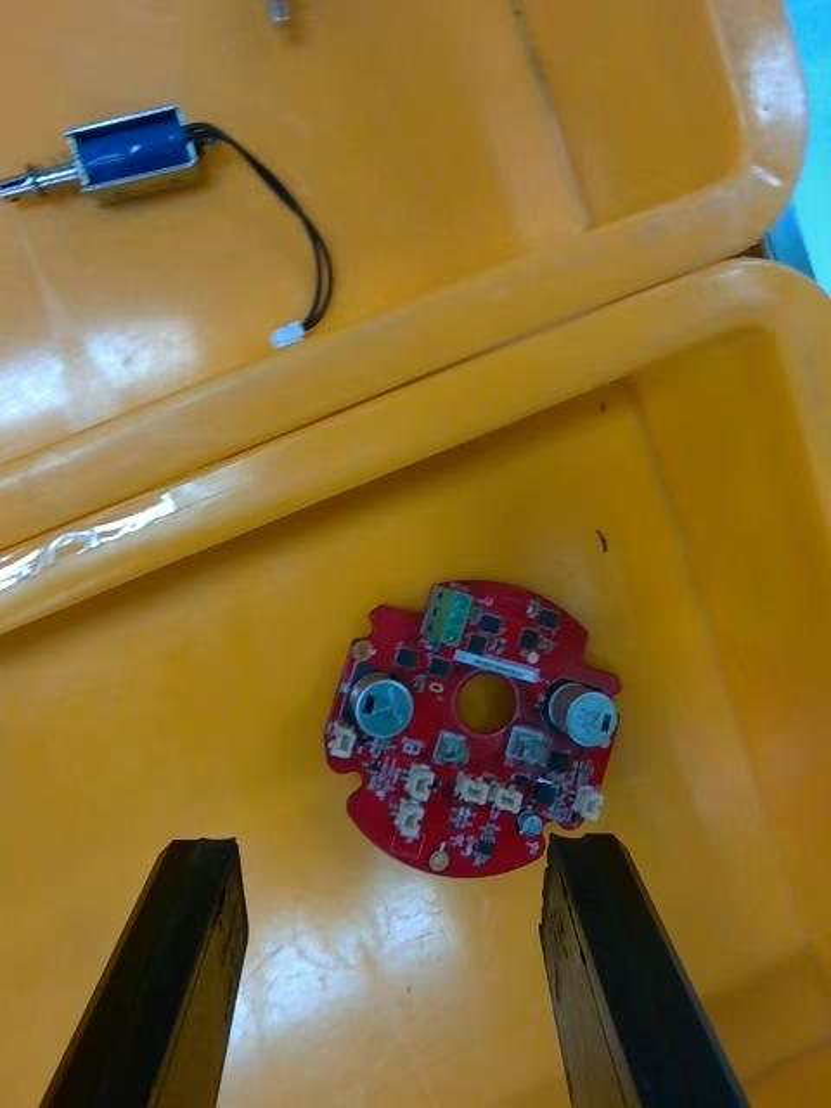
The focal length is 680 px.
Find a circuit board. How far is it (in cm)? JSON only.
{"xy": [397, 710], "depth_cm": 18.9}
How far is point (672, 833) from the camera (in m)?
0.237
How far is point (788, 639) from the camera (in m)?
0.188
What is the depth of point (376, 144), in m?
0.192
